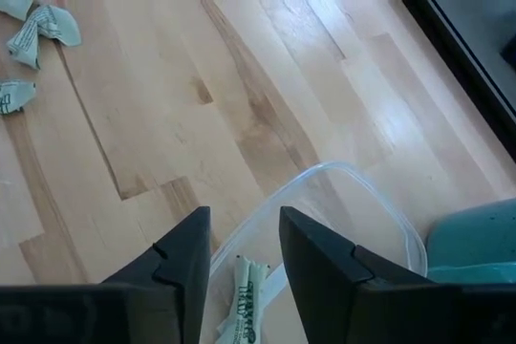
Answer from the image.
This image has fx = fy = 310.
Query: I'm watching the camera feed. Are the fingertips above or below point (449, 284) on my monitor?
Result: above
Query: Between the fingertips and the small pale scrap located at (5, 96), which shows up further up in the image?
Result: the small pale scrap located at (5, 96)
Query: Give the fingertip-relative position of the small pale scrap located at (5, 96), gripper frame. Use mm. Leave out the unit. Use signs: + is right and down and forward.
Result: (-137, -33, 87)
